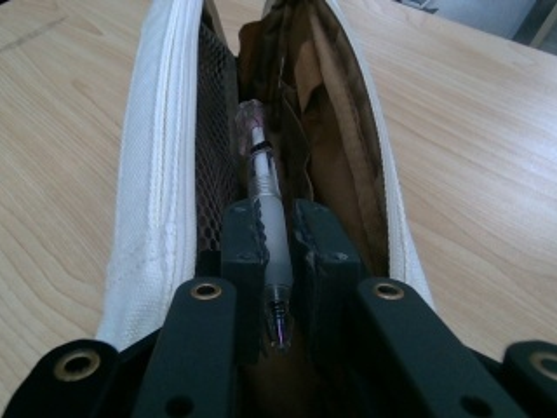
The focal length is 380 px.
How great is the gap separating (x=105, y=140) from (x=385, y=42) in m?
0.229

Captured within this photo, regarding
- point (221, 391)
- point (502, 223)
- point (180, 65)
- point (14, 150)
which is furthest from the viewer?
point (14, 150)

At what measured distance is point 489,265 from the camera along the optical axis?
20.5 cm

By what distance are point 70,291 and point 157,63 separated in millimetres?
133

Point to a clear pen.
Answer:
(270, 218)

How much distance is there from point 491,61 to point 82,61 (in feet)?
1.050

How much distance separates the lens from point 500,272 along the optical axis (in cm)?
20.3

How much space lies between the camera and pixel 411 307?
69mm

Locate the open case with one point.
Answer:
(162,175)

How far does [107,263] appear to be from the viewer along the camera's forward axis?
19.9 centimetres

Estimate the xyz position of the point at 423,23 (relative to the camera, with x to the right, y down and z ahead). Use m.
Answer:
(0.120, -0.154, 0.326)

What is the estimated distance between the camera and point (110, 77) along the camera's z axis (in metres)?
0.286

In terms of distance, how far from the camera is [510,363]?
0.059 m

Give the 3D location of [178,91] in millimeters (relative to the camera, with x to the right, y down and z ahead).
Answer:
(-32, -37, 117)

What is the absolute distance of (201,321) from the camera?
61 mm

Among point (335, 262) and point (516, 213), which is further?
point (516, 213)

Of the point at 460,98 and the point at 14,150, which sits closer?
the point at 14,150

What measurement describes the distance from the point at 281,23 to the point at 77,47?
207mm

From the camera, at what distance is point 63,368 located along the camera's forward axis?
0.053 metres
